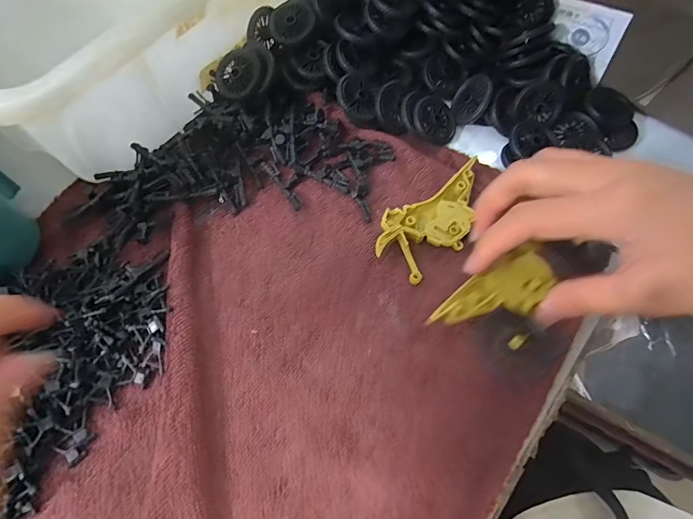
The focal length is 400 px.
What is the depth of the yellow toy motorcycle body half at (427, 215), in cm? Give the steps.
Endpoints: (375, 256), (474, 175)
Real size ~ 9.0 cm
Size in pixels = sqrt((474 - 375)**2 + (256 - 175)**2) = 128 px
Distance = focal length * real size / size in pixels = 400 * 9.0 / 128 = 28.1 cm
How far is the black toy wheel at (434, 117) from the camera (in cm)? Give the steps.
Endpoints: (434, 95), (434, 144)
Real size ~ 3.9 cm
Size in pixels = 144 - 95 = 49 px
Distance = focal length * real size / size in pixels = 400 * 3.9 / 49 = 31.8 cm
